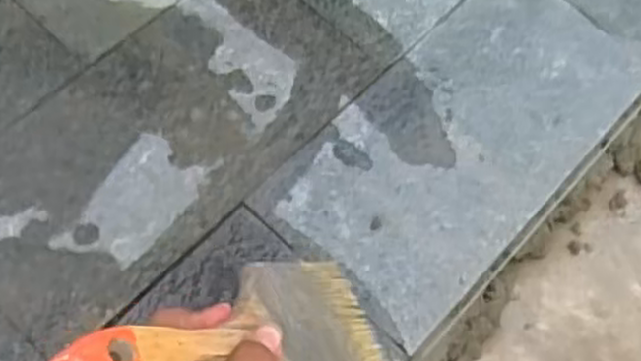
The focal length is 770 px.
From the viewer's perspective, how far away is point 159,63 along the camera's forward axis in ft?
1.84

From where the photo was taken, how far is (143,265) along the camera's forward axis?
1.645 ft

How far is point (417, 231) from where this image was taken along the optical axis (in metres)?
0.52

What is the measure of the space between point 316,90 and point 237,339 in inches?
8.76

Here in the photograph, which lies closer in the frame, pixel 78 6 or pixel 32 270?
pixel 32 270

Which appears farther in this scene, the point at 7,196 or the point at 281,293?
the point at 7,196

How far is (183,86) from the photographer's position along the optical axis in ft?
1.82

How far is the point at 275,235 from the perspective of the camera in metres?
0.51

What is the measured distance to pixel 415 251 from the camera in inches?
20.36

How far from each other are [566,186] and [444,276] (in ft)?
0.39

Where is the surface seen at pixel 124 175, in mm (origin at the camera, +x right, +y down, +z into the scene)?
(-132, -3, 523)

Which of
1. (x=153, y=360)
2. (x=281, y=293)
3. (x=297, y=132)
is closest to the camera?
(x=153, y=360)

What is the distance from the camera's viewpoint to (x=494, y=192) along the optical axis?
0.54m

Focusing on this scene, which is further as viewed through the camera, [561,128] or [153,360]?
[561,128]

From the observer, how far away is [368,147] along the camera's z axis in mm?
544

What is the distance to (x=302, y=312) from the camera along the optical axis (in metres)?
0.44

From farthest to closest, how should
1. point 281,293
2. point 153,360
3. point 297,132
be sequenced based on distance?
point 297,132 > point 281,293 > point 153,360

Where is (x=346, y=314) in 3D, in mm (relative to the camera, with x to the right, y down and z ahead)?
(16, 82, 469)

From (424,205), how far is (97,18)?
0.28m

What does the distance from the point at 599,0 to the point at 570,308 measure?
0.25m

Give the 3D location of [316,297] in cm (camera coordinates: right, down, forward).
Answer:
(-0.2, 7.0, 45.9)

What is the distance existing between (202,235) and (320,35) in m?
0.18

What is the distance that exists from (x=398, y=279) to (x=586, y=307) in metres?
0.16
